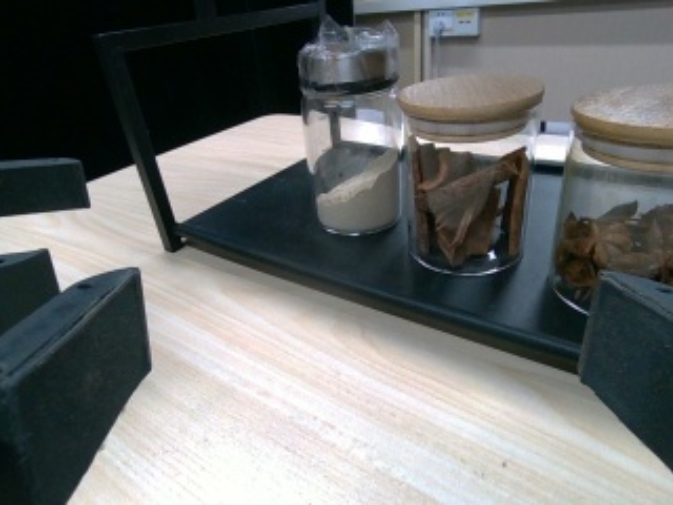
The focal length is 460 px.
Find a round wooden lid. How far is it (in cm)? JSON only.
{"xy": [484, 97], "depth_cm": 20.4}
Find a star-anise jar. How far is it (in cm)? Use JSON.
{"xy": [665, 156], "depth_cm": 15.6}
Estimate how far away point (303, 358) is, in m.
0.21
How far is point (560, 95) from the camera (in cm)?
145.8
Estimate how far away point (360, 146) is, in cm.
25.7
